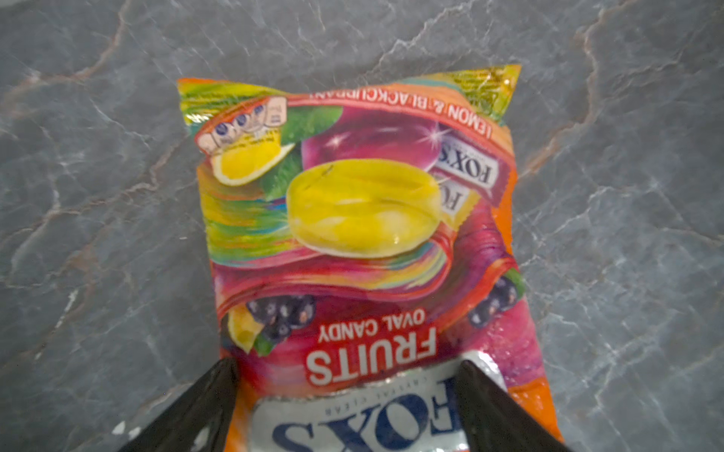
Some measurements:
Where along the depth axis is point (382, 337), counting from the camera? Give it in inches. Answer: The camera is 3.2 in from point (382, 337).
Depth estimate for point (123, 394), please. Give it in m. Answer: Somewhere near 0.113 m.
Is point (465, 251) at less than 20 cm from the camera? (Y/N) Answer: Y
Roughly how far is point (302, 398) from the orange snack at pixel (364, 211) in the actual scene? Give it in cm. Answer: ~5.8 cm
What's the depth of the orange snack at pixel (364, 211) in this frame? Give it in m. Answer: It's 0.083 m away.
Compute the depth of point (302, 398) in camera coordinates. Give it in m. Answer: Around 0.080 m.
